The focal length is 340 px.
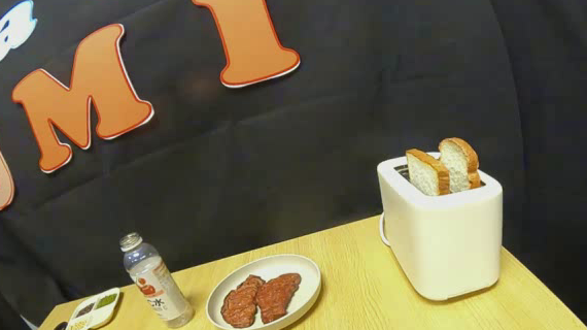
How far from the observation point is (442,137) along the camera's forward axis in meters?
0.703

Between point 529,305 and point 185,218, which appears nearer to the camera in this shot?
point 529,305

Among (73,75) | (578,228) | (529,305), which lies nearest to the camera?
(529,305)

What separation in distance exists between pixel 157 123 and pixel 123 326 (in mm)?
505

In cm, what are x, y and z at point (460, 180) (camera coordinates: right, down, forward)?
(21.2, 1.3, 38.5)

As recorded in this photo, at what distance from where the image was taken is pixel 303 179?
0.730 m

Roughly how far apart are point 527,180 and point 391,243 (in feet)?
1.517

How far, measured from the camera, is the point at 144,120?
68.5 centimetres

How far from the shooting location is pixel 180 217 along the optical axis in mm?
750

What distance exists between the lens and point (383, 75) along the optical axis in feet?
2.208

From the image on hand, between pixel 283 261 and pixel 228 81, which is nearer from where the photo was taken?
pixel 283 261

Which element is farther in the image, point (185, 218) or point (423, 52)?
point (185, 218)

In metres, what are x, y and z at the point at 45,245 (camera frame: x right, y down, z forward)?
(-0.767, 0.208, 0.777)

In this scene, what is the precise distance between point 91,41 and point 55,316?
0.879 m

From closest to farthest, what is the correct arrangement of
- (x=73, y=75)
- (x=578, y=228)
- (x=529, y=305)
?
(x=529, y=305)
(x=578, y=228)
(x=73, y=75)

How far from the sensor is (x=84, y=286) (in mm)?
812

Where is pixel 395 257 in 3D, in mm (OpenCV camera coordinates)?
(179, 177, 532)

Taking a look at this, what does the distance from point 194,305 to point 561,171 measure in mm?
860

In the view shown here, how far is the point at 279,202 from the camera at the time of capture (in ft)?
2.436

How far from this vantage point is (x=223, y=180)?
0.730 metres

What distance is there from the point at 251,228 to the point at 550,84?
0.791m

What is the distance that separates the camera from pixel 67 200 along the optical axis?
734 millimetres

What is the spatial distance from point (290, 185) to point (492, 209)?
0.466 metres
